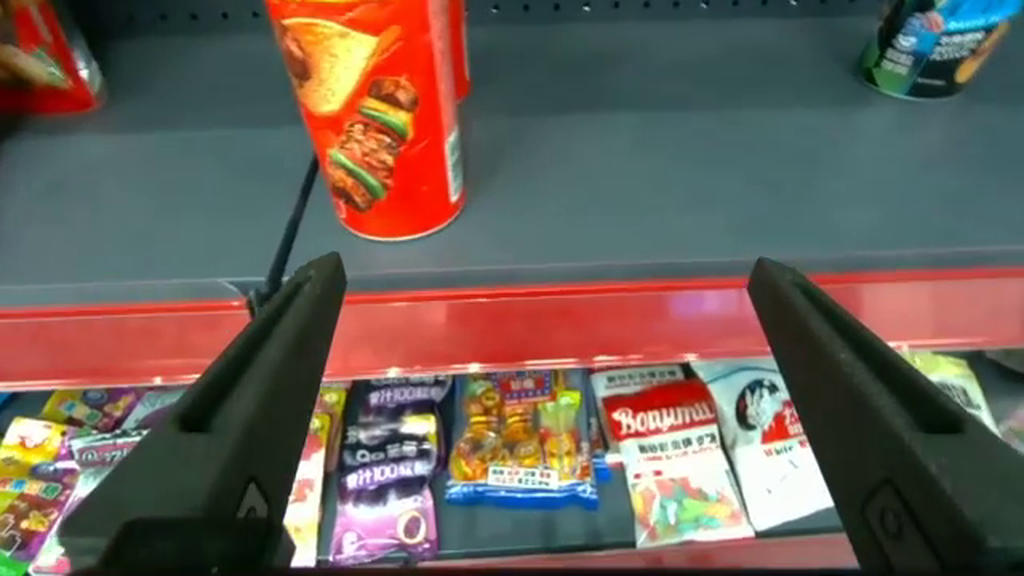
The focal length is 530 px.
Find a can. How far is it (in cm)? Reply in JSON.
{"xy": [364, 47], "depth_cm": 18.5}
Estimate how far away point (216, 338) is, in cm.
23.1
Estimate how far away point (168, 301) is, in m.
0.228
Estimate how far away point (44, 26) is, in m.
0.323
